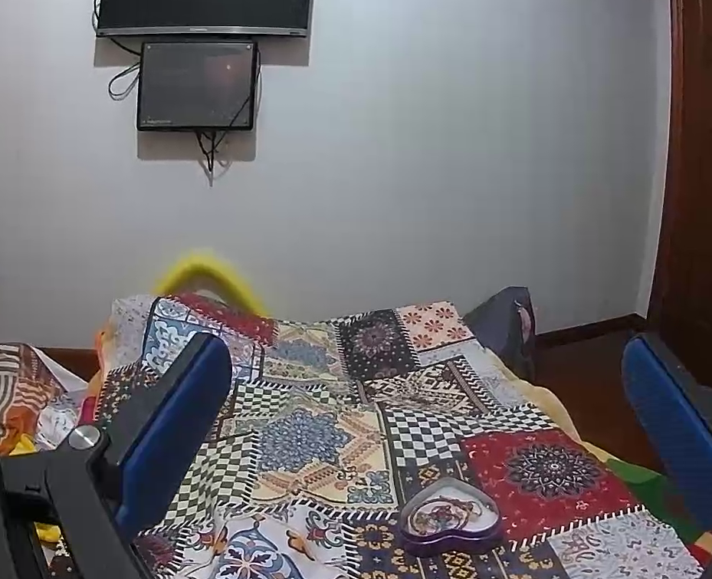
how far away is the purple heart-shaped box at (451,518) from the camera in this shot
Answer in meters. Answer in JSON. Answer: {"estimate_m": 0.4}
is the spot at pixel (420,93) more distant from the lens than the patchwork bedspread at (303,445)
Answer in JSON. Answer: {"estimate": true}
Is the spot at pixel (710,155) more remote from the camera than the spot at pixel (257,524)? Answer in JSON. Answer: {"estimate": true}
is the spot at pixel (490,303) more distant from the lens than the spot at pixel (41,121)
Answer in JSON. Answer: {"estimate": true}
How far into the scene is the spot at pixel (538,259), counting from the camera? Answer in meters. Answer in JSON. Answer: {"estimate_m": 1.9}
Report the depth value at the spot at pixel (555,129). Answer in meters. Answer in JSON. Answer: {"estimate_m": 1.7}
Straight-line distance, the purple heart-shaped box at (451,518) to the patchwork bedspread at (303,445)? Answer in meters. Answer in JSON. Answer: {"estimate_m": 0.2}
